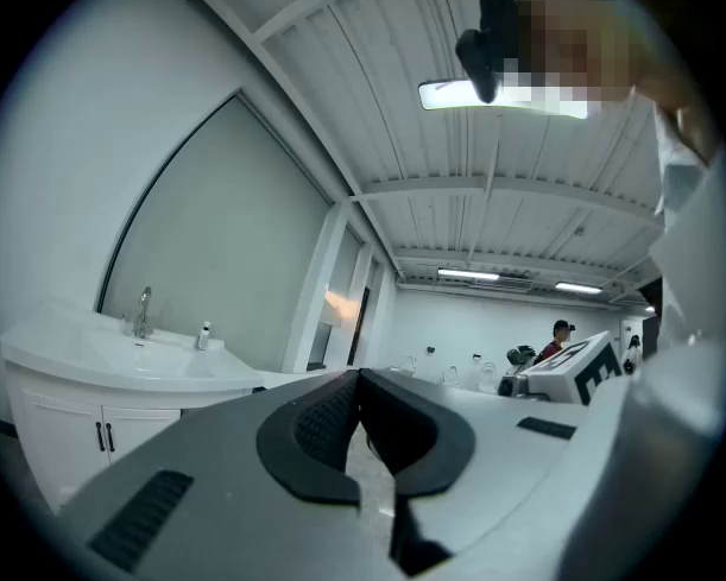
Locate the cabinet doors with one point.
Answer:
[64, 422]

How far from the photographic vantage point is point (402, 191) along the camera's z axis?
1722mm

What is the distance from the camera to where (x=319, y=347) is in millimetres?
2326

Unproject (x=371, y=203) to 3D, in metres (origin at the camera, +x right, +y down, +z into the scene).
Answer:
(0.113, -1.136, 2.200)

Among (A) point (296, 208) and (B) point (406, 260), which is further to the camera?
(B) point (406, 260)

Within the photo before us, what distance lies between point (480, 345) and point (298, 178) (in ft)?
14.217

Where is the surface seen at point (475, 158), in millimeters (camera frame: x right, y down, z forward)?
(1068, -1231, 1294)

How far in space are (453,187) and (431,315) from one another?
298.9 centimetres

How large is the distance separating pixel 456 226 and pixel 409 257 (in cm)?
105.0

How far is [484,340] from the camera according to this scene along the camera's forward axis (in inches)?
134.57

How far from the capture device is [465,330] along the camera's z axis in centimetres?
361.4

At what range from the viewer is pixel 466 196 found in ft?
5.830

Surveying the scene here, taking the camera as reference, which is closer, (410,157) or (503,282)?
(410,157)

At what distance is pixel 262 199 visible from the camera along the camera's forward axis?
118.8 cm

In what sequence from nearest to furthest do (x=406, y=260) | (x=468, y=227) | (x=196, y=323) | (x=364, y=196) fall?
(x=196, y=323) < (x=364, y=196) < (x=468, y=227) < (x=406, y=260)

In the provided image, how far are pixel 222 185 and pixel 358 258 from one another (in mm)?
2030

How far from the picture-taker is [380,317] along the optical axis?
342.0 cm

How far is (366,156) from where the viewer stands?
1.590 meters
